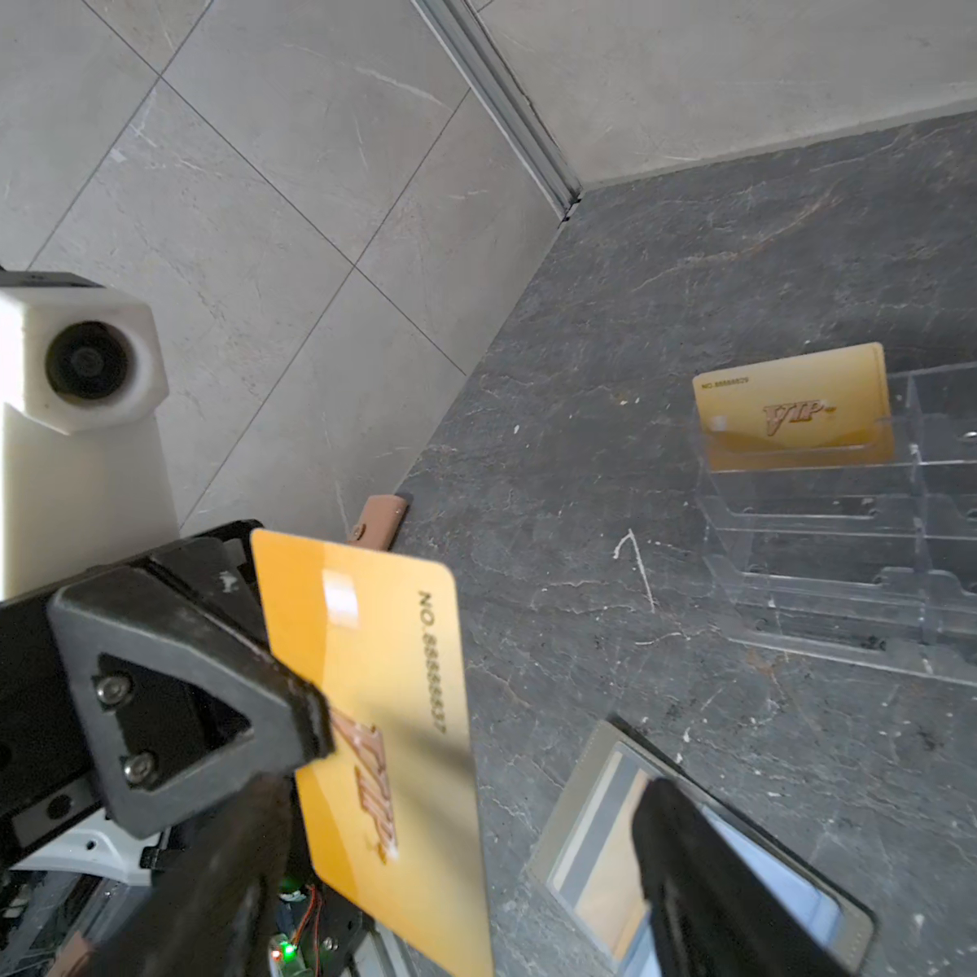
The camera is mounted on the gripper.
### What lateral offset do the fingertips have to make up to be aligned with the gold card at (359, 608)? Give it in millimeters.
Probably 20 millimeters left.

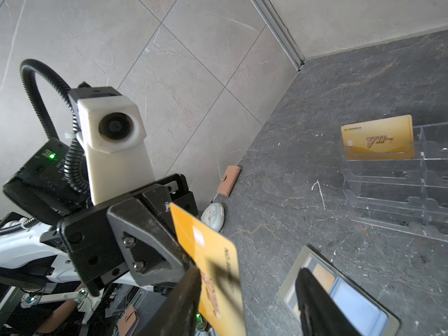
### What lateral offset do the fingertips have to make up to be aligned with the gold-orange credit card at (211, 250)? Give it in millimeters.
Probably 18 millimeters left.

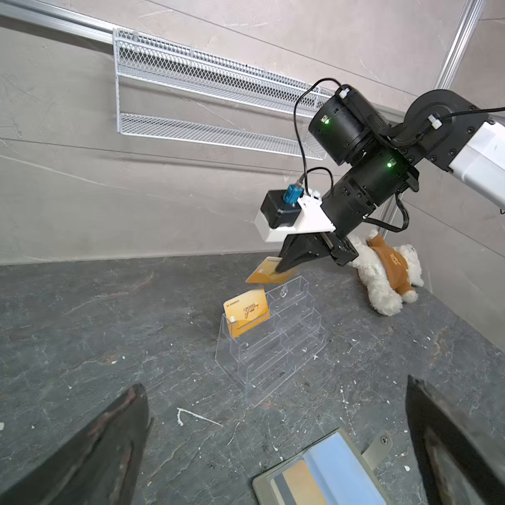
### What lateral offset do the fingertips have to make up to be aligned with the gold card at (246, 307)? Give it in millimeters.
Probably 56 millimeters left.

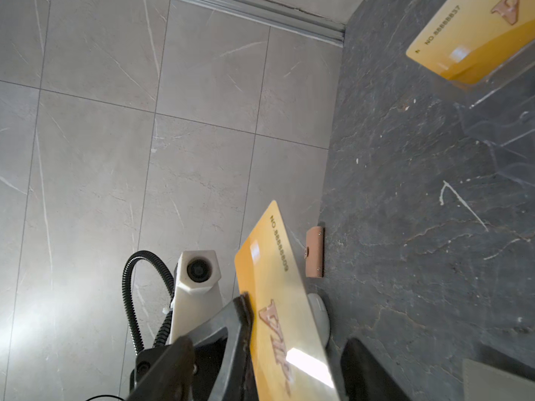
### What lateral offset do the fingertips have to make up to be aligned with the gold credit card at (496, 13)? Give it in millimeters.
Probably 124 millimeters right.

